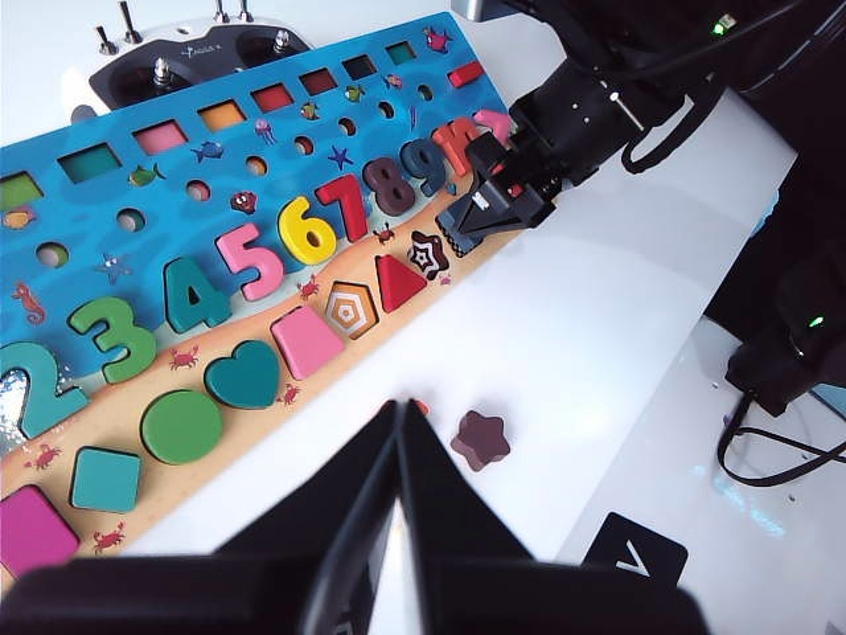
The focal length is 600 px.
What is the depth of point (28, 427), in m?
0.255
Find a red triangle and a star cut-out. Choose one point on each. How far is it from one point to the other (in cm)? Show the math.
Red triangle: pixel (401, 283), depth ≈ 40.3 cm
Star cut-out: pixel (480, 442), depth ≈ 36.6 cm
Gap in the image plane ≈ 11.1 cm
Depth gap = 40.3 − 36.6 = 3.7 cm
Total distance = √(gap in the image plane² + depth gap²) = √(11.1² + 3.7²) = 11.7 cm
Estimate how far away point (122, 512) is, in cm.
26.6
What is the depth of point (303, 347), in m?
0.340
